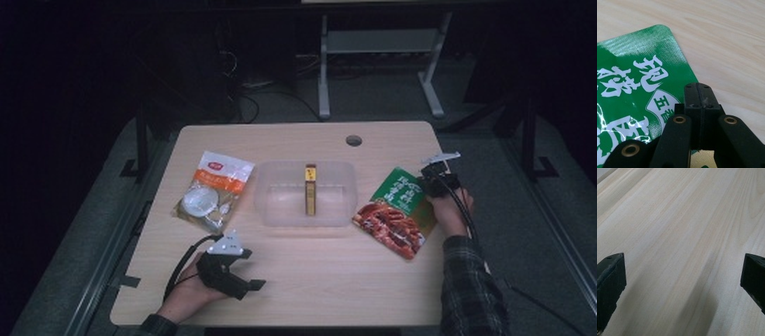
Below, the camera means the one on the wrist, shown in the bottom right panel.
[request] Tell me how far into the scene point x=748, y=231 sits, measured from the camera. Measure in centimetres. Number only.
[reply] 15.9
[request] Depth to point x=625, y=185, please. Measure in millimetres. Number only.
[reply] 157
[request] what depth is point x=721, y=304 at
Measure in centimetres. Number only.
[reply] 12.3
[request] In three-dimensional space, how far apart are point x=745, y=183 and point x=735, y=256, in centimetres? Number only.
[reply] 10.6
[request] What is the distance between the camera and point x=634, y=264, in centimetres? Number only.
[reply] 12.3
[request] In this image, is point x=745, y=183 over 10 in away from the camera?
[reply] Nope.
